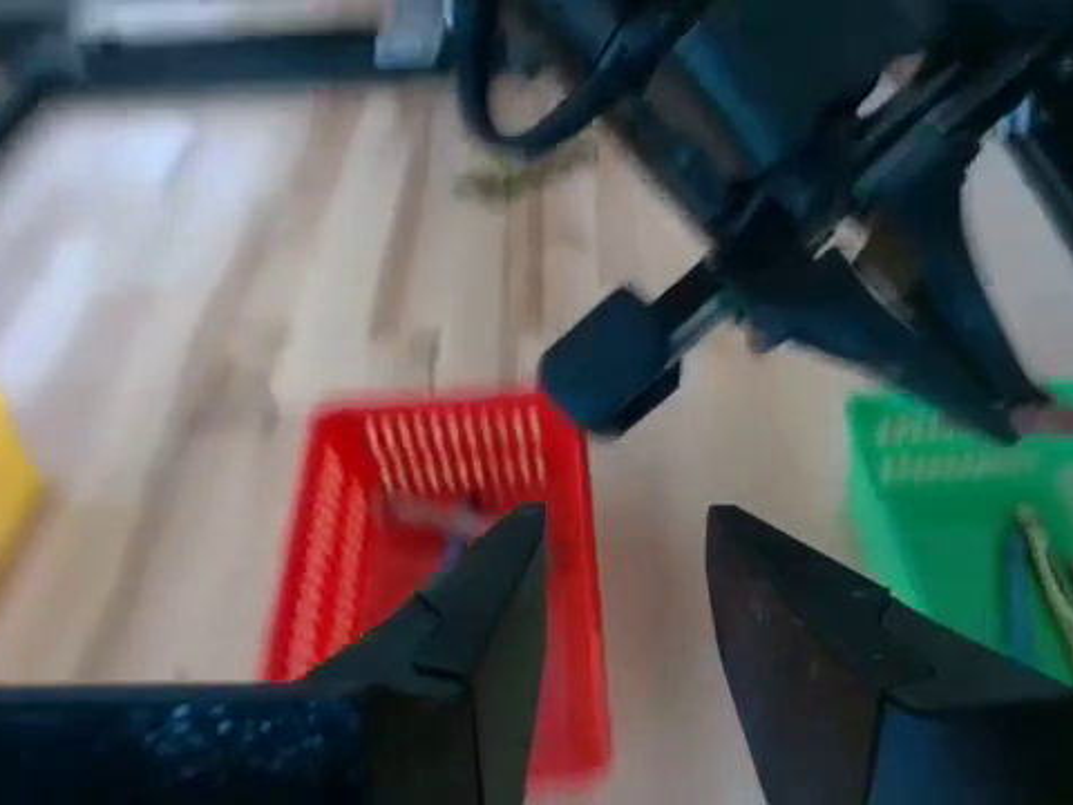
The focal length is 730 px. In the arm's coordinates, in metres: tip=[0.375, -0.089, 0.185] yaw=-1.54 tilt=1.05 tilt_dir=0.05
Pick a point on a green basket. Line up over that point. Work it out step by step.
Green basket: pixel (942, 484)
Spot straight below the gripper: (614, 766)
Gap right in the image: about 0.149 m
Gap up in the image: about 0.121 m
Image right, in the arm's axes = (cos(yaw), sin(yaw)) = (cos(-1.54), sin(-1.54)) = (0.031, -1.000)
Image up, in the arm's axes = (-sin(yaw), cos(yaw)) = (1.000, 0.031)
Move = gap right * image right + gap up * image up = 0.149 * (0.031, -1.000) + 0.121 * (1.000, 0.031) = (0.126, -0.145) m
Target = tip + move = (0.375, -0.089) + (0.126, -0.145) = (0.501, -0.234) m
Distance to move = sqrt(0.126^2 + (-0.145)^2) = 0.192 m
Lined up before moving (within 0.02 m)? 0.192 >= 0.02, so no
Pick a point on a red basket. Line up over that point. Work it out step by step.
Red basket: pixel (495, 448)
Spot straight below the gripper: (614, 766)
Gap right in the image: about -0.045 m
Gap up in the image: about 0.135 m
Image right, in the arm's axes = (cos(yaw), sin(yaw)) = (cos(-1.54), sin(-1.54)) = (0.031, -1.000)
Image up, in the arm's axes = (-sin(yaw), cos(yaw)) = (1.000, 0.031)
Move = gap right * image right + gap up * image up = -0.045 * (0.031, -1.000) + 0.135 * (1.000, 0.031) = (0.134, 0.049) m
Target = tip + move = (0.375, -0.089) + (0.134, 0.049) = (0.509, -0.040) m
Distance to move = sqrt(0.134^2 + 0.049^2) = 0.143 m
Lined up before moving (within 0.02 m)? 0.143 >= 0.02, so no
